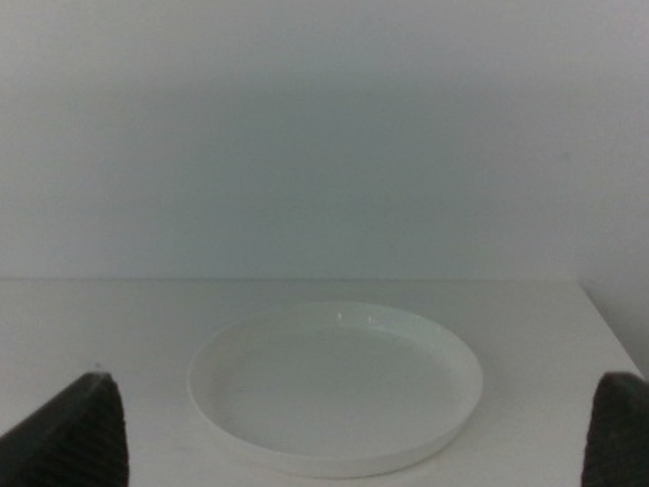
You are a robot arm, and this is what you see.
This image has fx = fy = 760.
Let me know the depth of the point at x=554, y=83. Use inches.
23.6 inches
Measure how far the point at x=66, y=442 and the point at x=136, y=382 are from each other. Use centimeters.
43.2 centimeters
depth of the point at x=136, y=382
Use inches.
20.1 inches
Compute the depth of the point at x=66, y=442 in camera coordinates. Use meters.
0.094 meters
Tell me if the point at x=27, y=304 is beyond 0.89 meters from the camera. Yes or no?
no
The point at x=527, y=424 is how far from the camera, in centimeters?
47.0 centimeters
